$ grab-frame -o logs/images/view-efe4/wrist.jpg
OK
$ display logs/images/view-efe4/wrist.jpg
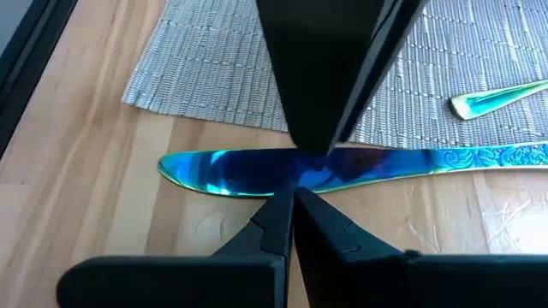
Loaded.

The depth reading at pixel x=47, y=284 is 0.100 m.
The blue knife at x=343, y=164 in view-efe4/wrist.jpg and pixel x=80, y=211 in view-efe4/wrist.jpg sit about 0.106 m from each other.
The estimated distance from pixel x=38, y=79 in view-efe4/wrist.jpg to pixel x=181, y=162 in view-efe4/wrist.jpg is 0.085 m.
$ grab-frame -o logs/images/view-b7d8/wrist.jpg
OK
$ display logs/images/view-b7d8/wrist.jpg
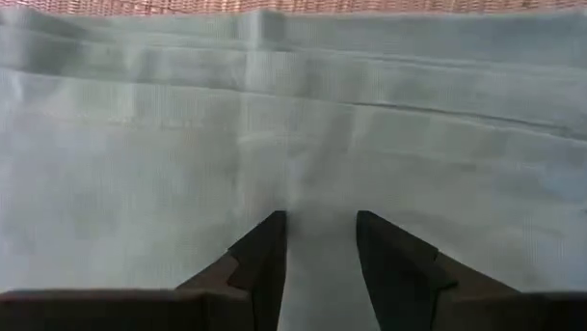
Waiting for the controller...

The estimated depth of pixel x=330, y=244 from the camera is 0.117 m.
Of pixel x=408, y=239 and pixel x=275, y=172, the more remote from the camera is pixel x=275, y=172.
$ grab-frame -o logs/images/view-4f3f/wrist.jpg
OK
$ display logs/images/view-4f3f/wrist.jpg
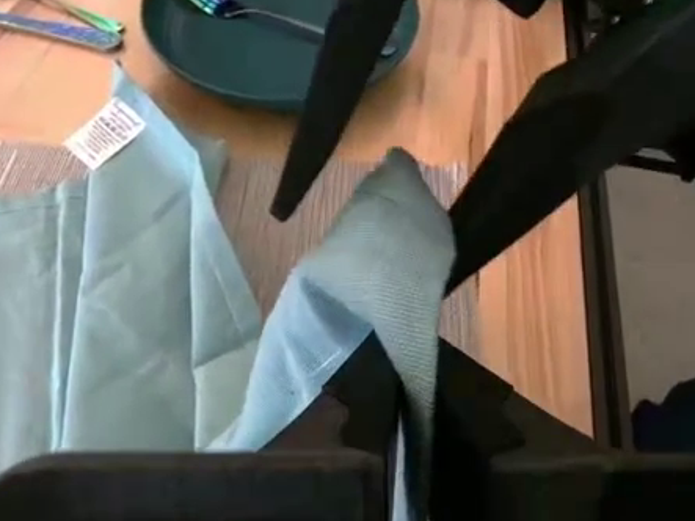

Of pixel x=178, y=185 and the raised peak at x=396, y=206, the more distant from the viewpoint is pixel x=178, y=185.
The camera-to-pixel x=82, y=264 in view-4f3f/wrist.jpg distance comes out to 0.296 m.
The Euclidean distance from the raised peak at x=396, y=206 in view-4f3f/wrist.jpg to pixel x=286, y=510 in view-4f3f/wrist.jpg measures 0.080 m.
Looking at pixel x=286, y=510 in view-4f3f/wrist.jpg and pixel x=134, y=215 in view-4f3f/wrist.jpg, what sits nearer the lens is pixel x=286, y=510 in view-4f3f/wrist.jpg.
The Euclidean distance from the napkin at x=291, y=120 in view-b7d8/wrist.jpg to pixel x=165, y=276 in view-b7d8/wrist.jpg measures 0.079 m.
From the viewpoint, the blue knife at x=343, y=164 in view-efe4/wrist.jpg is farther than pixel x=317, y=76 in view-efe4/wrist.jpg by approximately 0.054 m.
